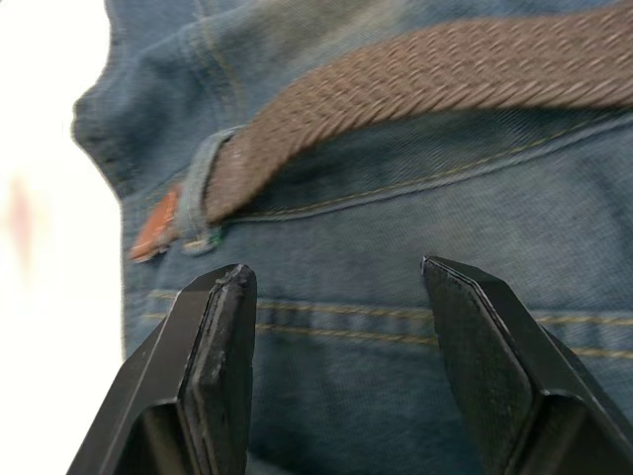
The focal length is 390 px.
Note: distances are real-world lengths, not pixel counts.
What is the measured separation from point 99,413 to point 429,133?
9.5cm

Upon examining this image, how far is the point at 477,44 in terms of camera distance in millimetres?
92

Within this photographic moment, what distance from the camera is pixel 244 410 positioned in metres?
0.075

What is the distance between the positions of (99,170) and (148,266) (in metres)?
0.063

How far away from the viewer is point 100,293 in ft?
0.585

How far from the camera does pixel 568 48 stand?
8.6 centimetres

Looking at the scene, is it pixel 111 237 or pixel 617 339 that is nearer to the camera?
pixel 617 339

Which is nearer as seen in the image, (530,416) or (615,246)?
(530,416)

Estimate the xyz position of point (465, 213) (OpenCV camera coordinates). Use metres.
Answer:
(0.037, -0.005, 0.097)

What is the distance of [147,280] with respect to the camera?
0.514 feet

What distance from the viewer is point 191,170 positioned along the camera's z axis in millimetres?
152

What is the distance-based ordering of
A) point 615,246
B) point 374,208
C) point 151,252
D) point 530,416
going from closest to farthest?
point 530,416, point 615,246, point 374,208, point 151,252

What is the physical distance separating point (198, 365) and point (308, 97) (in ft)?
0.254

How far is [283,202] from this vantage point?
125 millimetres

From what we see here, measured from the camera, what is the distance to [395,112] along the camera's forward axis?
0.093 m

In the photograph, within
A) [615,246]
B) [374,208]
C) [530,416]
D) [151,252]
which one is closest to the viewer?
[530,416]

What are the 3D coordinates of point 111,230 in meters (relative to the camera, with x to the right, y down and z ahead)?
(-0.100, -0.002, 0.188)

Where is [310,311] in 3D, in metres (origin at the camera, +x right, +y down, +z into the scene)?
(-0.002, 0.023, 0.115)

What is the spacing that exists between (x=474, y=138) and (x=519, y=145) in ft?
0.036

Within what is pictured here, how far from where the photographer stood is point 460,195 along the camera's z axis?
3.88 inches

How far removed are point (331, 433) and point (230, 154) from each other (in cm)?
9.2

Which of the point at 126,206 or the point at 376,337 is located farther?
the point at 126,206

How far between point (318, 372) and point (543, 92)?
88 mm
